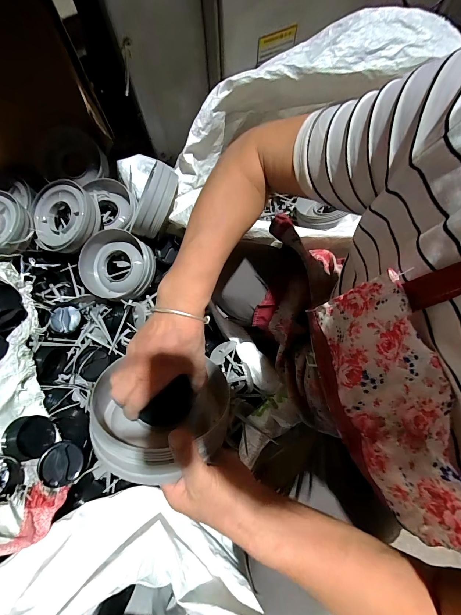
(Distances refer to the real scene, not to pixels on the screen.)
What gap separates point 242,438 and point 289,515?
10.28 inches

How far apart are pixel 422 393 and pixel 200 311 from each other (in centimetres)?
21.5

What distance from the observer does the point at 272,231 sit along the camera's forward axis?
0.465m

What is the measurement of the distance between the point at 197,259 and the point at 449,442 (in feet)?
0.840

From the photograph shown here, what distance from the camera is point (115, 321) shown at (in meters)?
0.690

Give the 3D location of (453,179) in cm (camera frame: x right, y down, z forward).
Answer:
(14.2, -8.2, 17.7)

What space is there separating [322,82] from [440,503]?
26.40 inches

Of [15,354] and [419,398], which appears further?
[15,354]

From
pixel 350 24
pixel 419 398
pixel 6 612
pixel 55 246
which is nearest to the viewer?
pixel 419 398

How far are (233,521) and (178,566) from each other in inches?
7.67

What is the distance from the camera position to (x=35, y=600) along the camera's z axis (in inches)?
13.27

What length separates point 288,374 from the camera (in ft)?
1.785

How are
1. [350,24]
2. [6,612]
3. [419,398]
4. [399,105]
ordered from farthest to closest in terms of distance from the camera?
[350,24]
[6,612]
[419,398]
[399,105]

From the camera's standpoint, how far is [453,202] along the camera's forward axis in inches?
7.18

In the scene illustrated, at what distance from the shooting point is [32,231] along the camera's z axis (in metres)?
0.635

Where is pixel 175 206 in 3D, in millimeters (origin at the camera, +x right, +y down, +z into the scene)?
(-117, -216, 593)

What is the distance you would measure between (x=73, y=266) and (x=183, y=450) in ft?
1.957

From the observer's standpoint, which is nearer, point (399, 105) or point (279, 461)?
point (399, 105)

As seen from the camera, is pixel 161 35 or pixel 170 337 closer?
pixel 170 337

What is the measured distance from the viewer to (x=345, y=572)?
24.9 cm

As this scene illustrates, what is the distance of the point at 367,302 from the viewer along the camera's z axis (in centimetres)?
26.3

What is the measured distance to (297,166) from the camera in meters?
0.266

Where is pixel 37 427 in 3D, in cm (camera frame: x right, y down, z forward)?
(-33.0, 20.6, 47.4)
